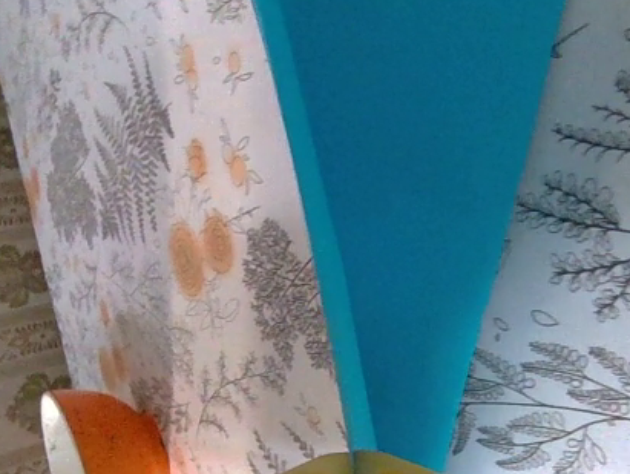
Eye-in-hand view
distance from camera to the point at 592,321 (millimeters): 129
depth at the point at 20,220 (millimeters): 671
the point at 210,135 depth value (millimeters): 263
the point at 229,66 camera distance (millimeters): 241
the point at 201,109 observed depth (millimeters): 267
